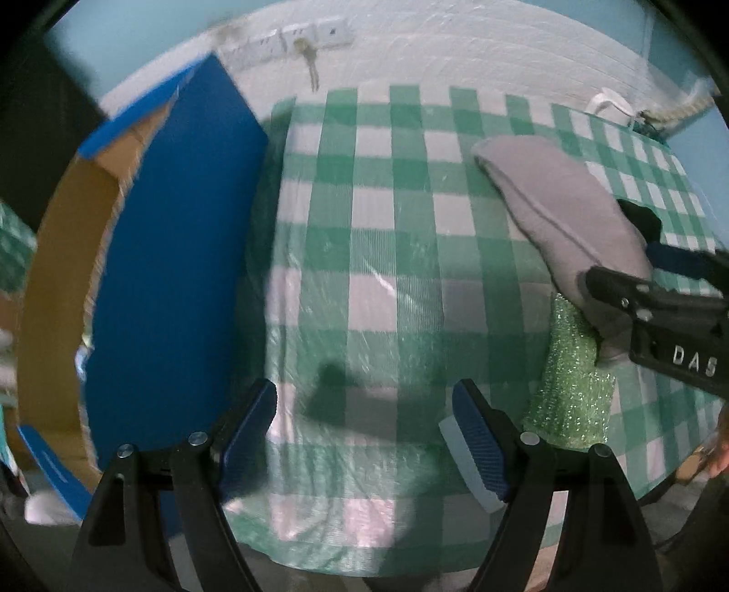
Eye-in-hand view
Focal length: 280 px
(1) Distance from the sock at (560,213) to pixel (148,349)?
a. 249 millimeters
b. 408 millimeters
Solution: a
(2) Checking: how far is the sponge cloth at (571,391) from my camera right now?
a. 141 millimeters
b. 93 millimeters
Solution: a
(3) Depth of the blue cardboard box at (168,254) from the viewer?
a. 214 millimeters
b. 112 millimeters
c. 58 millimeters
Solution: b
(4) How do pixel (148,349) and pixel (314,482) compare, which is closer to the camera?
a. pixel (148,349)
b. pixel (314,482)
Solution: a
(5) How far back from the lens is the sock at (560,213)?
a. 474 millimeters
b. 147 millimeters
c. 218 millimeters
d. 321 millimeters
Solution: b
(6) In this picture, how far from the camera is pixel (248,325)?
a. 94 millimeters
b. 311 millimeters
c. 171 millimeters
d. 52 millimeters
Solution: c
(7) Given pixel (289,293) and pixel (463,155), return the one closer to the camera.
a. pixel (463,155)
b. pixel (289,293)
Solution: b
